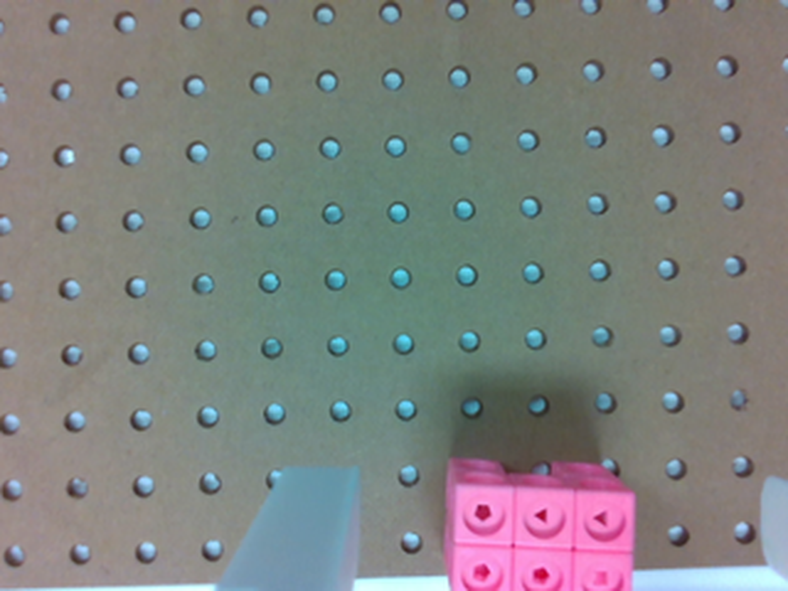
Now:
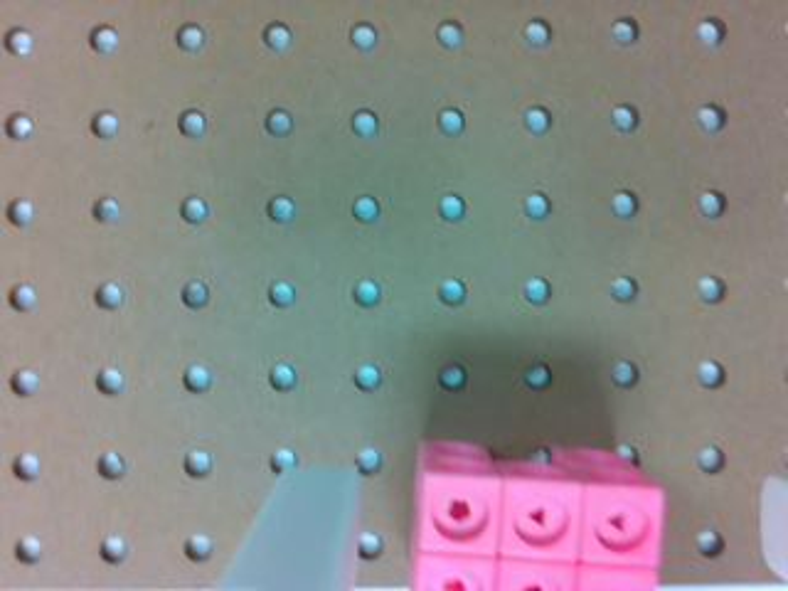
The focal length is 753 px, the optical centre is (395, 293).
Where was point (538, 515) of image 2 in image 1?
[542, 515]
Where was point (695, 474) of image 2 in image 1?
[663, 480]
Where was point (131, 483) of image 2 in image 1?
[226, 497]
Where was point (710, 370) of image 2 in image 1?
[671, 398]
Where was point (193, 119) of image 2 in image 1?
[267, 213]
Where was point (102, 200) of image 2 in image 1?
[198, 276]
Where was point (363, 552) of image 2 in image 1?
[406, 548]
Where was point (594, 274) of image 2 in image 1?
[579, 325]
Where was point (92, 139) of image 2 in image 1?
[190, 229]
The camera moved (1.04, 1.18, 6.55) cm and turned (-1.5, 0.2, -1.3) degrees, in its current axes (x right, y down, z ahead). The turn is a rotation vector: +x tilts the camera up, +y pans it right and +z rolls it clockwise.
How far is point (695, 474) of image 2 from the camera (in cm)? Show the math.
In image 1: (663, 480)
Lens distortion: small
Corrected for the turn = (663, 480) rotated by (1.5, -0.2, 1.3) degrees = (654, 465)
Disparity in x = 654 - 695 = -41 px
Pixels from centre = 654 - 395 = 259 px
Depth = (focal length * move right - pixels from centre * move ahead) / disparity = (753 * 1.04 - 259 * 6.55) / (-41) = (783.12 - 1696.45) / (-41) = -913.33 / (-41) = 22.3 cm
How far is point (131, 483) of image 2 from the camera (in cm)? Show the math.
In image 1: (226, 497)
Lens distortion: small
Corrected for the turn = (226, 497) rotated by (1.5, -0.2, 1.3) degrees = (220, 472)
Disparity in x = 220 - 131 = 89 px
Pixels from centre = 220 - 395 = -175 px
Depth = (focal length * move right - pixels from centre * move ahead) / disparity = (753 * 1.04 - (-175) * 6.55) / 89 = (783.12 - (-1146.25)) / 89 = 1929.37 / 89 = 21.7 cm
